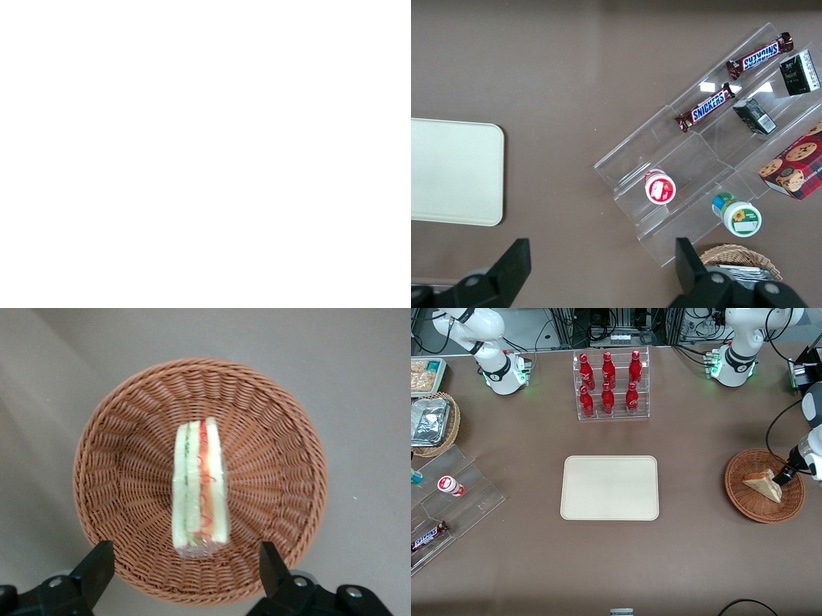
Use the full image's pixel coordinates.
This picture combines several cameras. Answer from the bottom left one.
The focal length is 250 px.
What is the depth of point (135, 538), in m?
0.334
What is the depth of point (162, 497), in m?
0.328
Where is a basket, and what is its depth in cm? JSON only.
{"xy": [129, 475], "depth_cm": 32.7}
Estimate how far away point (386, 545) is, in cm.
34.6
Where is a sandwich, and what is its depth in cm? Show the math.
Position in the image: (200, 484)
Edges: (172, 489), (227, 486)
Size in pixels = √((227 - 172)² + (489 - 486)²) = 55 px
True size ≈ 5.4 cm
Distance = focal length × true size / size in pixels = 250 × 5.4 / 55 = 24.5 cm
